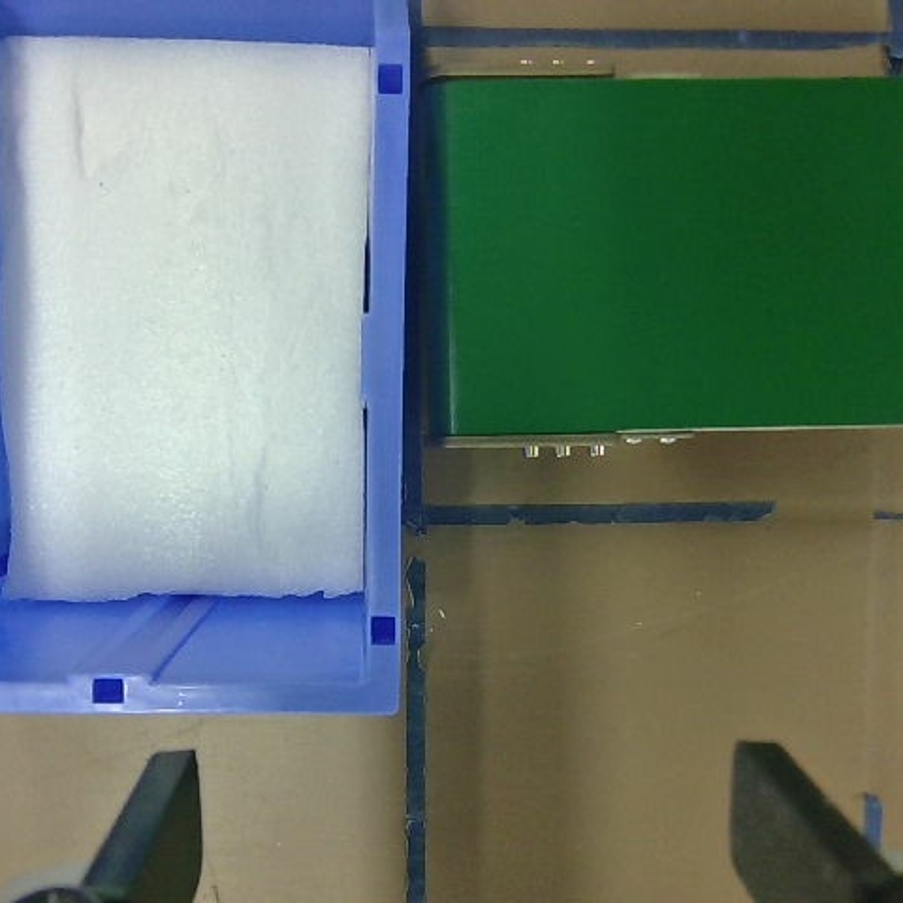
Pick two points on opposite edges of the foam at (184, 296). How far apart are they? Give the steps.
Real size ≈ 25.4 cm
Edges: (184, 42), (184, 591)
Size in pixels = 591 - 42 = 549 px
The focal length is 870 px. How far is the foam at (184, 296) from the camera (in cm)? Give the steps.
Depth = focal length * real size / size in pixels = 870 * 25.4 / 549 = 40.3 cm
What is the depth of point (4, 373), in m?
0.400
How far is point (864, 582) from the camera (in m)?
0.451
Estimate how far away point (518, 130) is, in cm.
36.5
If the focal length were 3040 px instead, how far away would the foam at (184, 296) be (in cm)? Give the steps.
Depth = focal length * real size / size in pixels = 3040 * 25.4 / 549 = 140.6 cm
